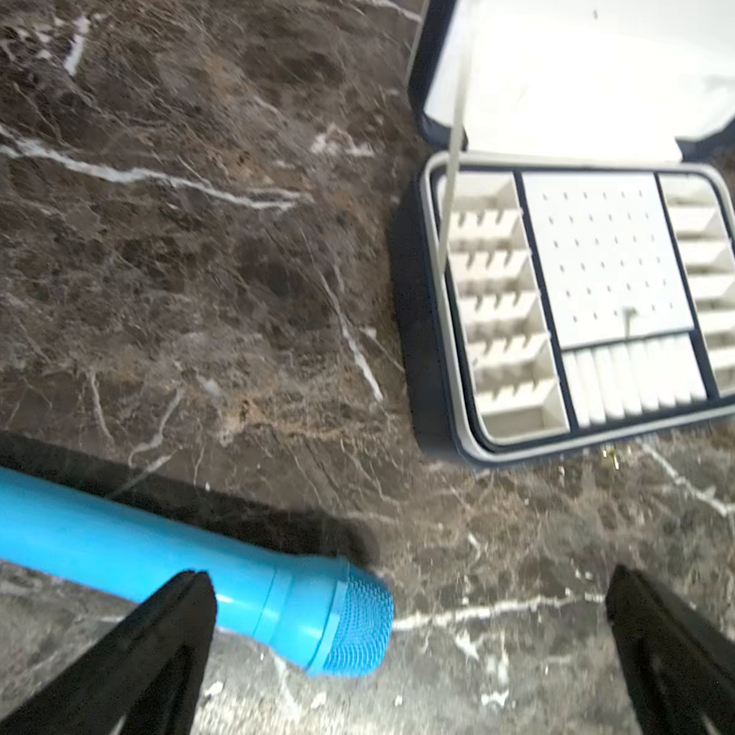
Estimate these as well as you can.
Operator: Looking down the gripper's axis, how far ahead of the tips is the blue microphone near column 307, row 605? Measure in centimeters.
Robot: The gripper's remaining advance to be level with the blue microphone near column 307, row 605 is 6.0 cm.
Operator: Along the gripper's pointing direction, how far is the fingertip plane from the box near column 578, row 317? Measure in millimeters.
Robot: The gripper's remaining advance to be level with the box near column 578, row 317 is 159 mm.
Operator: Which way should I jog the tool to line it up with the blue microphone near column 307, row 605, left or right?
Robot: From the hand's current position, the blue microphone near column 307, row 605 is to the left.
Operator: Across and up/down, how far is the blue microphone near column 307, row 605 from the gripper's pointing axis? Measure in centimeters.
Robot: In the gripper frame, pointing the fingers straight at the blue microphone near column 307, row 605 calls for a shift of 4.8 cm to the left and 9.6 cm down.
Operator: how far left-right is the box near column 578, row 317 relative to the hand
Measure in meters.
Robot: In the left-right direction, the box near column 578, row 317 is displaced from the claw by 0.097 m to the right.
